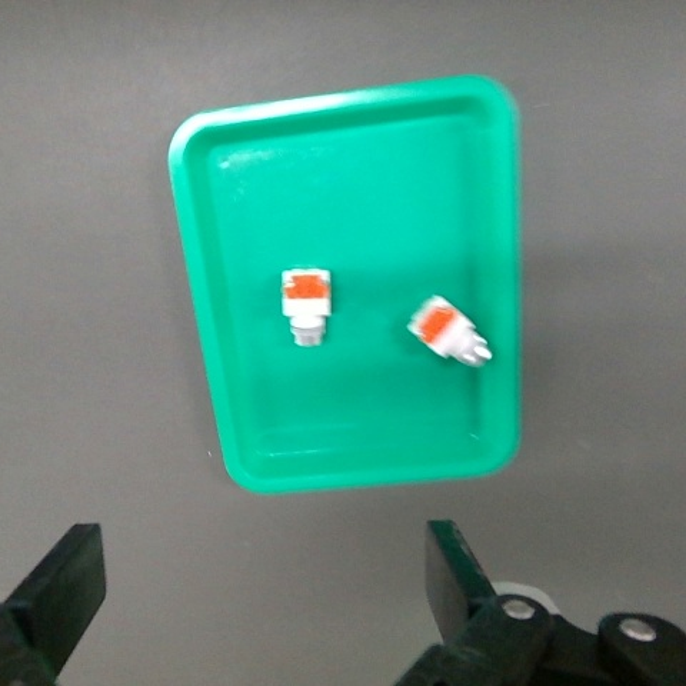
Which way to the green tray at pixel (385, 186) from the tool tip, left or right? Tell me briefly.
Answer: Hmm, right.
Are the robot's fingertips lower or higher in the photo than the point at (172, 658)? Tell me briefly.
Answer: The robot's fingertips are higher in the photo.
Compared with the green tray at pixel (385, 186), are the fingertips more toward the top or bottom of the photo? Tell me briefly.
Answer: The fingertips are nearer the bottom of the photo than the green tray at pixel (385, 186).
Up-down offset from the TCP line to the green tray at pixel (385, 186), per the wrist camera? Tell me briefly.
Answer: Shift 16.9 centimeters up to line up.
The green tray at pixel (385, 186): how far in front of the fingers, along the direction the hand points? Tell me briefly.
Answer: Still 30.2 centimeters.
